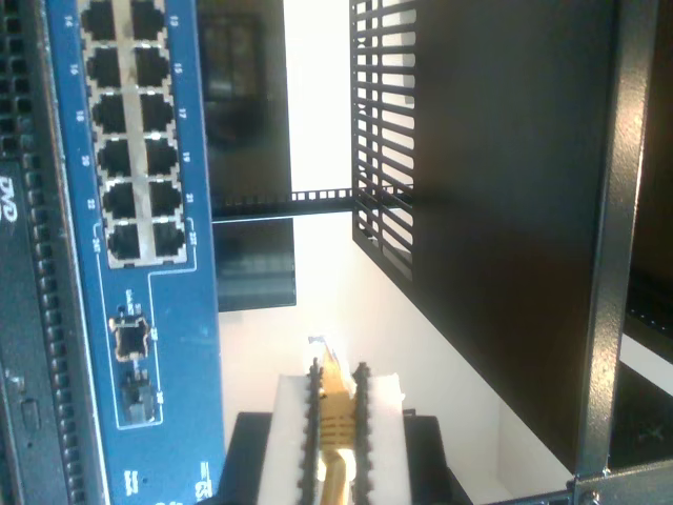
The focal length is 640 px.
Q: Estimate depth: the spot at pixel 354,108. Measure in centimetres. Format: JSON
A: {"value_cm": 64.3}
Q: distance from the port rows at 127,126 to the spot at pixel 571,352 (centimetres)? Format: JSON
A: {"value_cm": 20.4}
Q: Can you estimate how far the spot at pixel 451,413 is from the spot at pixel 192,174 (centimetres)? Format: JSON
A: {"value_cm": 383.3}
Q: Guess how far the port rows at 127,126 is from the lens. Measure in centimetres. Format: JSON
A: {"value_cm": 21.0}
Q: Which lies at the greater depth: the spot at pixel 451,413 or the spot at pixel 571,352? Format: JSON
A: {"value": "spot at pixel 451,413"}
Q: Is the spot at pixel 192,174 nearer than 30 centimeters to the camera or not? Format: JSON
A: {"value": true}
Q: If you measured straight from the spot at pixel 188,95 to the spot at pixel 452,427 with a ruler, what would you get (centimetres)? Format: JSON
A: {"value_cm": 396.5}
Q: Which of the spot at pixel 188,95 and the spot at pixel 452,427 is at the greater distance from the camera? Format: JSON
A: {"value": "spot at pixel 452,427"}
